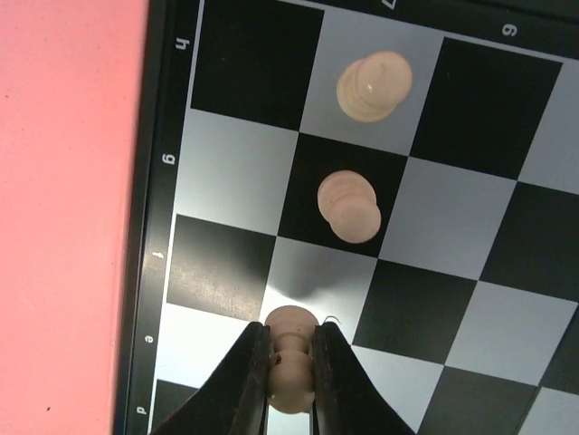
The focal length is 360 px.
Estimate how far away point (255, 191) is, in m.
0.105
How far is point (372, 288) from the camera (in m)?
0.111
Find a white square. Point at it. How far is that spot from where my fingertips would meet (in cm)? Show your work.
Where the fingertips would meet: at (293, 342), depth ~ 9.5 cm
White square: at (511, 330), depth ~ 11.2 cm
Ahead = object depth - fingertip depth = 11.2 - 9.5 = 1.7 cm
Right of the fingertips ~ 6.9 cm
Down from the fingertips ~ 0.2 cm
Straight-line distance = sqrt(ahead**2 + right**2 + down**2) = sqrt(1.7**2 + 6.9**2 + 0.2**2) = 7.1 cm
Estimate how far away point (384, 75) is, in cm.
7.0
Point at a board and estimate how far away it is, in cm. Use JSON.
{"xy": [453, 307], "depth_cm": 11.1}
